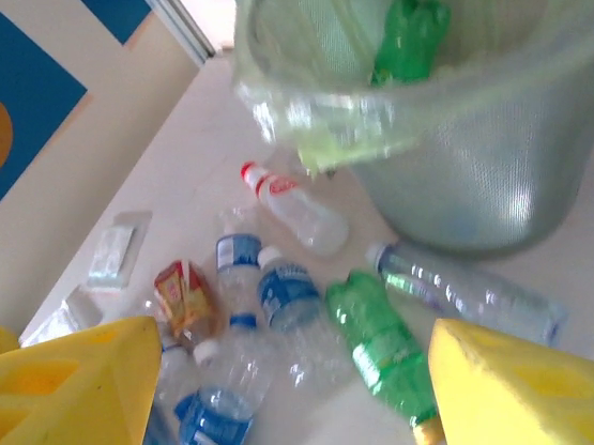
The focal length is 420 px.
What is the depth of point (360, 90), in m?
0.23
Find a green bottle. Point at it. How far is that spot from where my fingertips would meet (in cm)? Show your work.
Where the fingertips would meet: at (295, 338), depth ≈ 9.4 cm
Green bottle: at (390, 359), depth ≈ 36.0 cm
Forward = object depth - fingertip depth = 36.0 - 9.4 = 26.6 cm
Right of the fingertips ≈ 8.6 cm
Down from the fingertips ≈ 11.4 cm
Distance = √(forward² + right² + down²) = √(26.6² + 8.6² + 11.4²) = 30.2 cm
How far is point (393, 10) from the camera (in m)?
0.41
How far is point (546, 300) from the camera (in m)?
0.35
